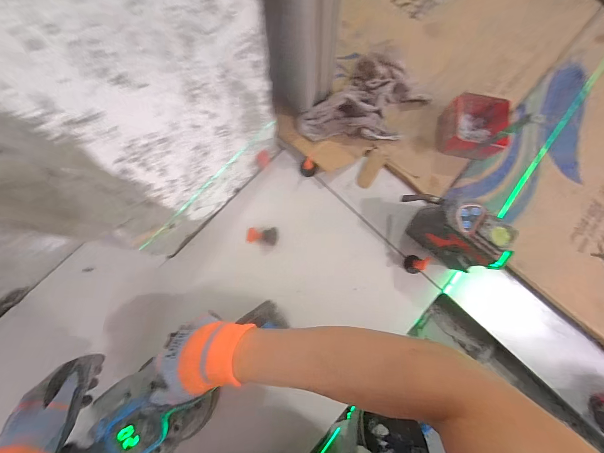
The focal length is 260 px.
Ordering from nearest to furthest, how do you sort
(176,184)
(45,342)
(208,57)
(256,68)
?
(208,57) < (256,68) < (176,184) < (45,342)

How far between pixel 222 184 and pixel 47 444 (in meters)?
0.353

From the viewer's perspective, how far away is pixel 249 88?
1.021 ft

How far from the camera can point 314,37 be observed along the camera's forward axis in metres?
0.541

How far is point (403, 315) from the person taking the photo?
462 mm

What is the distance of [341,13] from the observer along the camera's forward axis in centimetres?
54.0

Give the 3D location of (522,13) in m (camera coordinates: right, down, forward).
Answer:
(0.480, -0.463, 0.575)

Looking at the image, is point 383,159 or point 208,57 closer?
point 208,57

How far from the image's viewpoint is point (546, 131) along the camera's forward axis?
1.725 feet

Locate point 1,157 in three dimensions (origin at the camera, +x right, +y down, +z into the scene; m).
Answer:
(-0.190, -0.044, 0.167)

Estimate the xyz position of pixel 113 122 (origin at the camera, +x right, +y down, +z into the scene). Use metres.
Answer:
(-0.147, -0.081, 0.207)

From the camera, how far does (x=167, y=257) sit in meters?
0.467

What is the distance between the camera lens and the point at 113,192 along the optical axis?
260 mm

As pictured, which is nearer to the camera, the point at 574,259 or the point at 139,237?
the point at 139,237

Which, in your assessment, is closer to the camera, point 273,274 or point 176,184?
point 176,184

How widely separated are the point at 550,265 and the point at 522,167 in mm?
190

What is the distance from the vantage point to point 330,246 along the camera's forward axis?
0.500 m

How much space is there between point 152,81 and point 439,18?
0.629 metres

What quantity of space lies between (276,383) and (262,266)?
249 millimetres

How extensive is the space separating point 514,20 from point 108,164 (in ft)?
2.680

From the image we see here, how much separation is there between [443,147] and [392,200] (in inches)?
5.58

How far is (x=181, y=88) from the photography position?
23.5cm

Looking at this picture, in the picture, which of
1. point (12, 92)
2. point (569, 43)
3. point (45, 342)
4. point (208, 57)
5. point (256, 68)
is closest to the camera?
point (12, 92)
